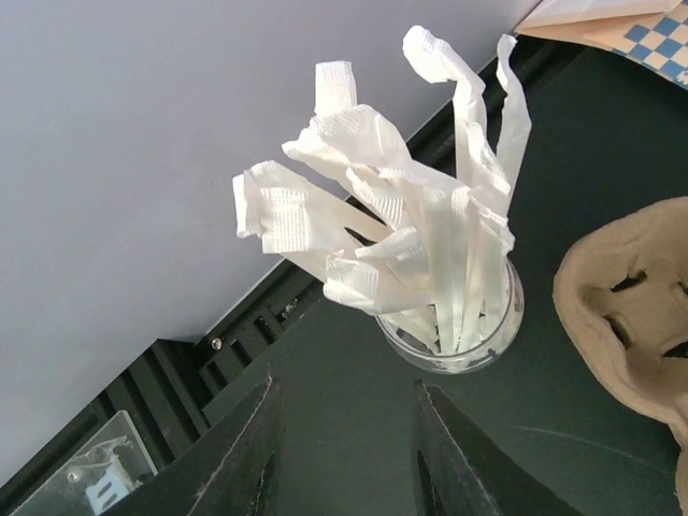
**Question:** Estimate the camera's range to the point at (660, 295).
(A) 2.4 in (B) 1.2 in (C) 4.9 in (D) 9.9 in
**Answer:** D

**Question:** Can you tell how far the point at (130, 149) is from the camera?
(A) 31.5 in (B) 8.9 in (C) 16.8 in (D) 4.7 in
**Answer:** B

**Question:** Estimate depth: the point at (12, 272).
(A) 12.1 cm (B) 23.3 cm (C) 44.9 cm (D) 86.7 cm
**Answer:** B

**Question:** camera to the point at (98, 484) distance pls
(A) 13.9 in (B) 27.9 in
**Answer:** A

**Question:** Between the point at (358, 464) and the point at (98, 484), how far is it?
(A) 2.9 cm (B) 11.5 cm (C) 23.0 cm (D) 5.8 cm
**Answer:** C

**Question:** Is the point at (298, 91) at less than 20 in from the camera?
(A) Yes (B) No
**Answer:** A

